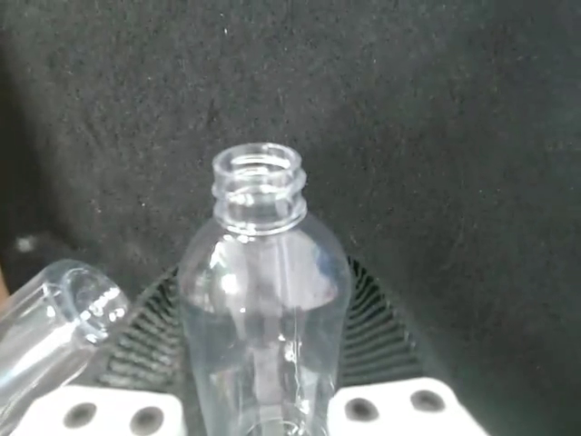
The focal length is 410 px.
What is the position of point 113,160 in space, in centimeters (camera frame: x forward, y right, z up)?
(17.2, -7.1, 2.2)

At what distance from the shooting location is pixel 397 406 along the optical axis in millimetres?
78

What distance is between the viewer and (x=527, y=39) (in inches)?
6.59

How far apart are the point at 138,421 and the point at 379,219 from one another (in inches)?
4.60

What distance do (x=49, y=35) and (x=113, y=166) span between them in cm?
6.3

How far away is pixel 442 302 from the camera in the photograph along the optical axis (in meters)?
0.164

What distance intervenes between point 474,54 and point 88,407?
17.6 cm

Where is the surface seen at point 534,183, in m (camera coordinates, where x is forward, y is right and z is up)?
(0.166, 0.100, 0.012)

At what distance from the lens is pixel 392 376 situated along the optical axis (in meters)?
0.087

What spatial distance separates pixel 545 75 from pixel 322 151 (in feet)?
0.311

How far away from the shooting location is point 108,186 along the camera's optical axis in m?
0.172

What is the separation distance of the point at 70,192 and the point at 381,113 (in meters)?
0.133

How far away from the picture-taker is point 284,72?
17.0 centimetres

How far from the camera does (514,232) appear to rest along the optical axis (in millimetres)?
165

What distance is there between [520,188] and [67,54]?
0.195 metres

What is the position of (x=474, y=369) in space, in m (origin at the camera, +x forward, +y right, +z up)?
(0.163, 0.075, -0.061)

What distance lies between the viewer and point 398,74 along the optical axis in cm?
16.8

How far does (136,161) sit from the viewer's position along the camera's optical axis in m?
0.171
